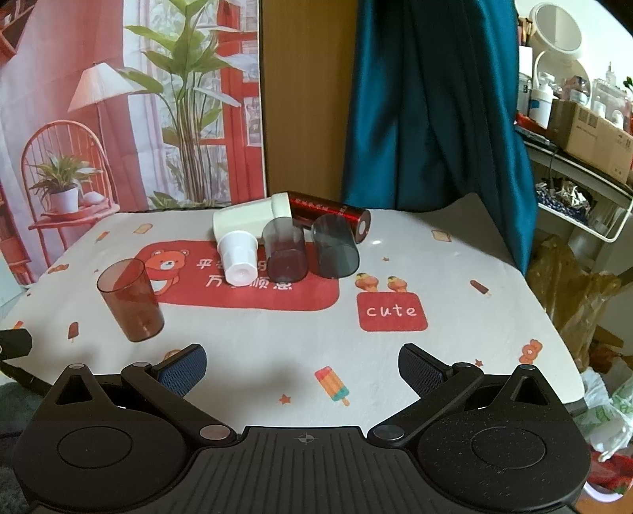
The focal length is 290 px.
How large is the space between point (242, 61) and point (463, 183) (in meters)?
0.630

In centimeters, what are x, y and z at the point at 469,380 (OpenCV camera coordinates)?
(5.0, 3.2, 7.6)

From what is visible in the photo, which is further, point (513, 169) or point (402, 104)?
point (402, 104)

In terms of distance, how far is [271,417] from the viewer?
27.2cm

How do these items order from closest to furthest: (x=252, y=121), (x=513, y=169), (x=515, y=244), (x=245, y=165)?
(x=513, y=169)
(x=515, y=244)
(x=252, y=121)
(x=245, y=165)

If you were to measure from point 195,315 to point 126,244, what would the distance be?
29.9 centimetres

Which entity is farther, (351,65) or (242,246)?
(351,65)

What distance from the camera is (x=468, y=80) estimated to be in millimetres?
339

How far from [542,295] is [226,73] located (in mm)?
1088

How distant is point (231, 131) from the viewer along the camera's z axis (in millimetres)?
738

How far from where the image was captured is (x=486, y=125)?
14.30 inches

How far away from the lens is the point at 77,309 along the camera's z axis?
0.380 metres

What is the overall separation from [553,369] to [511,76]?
45.5 centimetres

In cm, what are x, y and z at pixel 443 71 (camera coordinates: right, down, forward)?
(23.1, -34.3, 37.0)

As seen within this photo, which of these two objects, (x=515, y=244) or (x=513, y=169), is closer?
(x=513, y=169)

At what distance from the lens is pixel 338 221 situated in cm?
47.2

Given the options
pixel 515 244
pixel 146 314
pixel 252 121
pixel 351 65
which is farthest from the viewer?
pixel 252 121

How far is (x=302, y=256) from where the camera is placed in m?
0.416

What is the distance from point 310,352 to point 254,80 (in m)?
0.706

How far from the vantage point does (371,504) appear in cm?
3.7

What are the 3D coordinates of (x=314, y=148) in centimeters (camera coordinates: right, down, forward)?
(2.1, -30.8, 67.1)

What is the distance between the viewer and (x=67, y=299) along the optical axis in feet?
1.305

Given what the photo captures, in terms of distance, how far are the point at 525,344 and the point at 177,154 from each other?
3.012ft
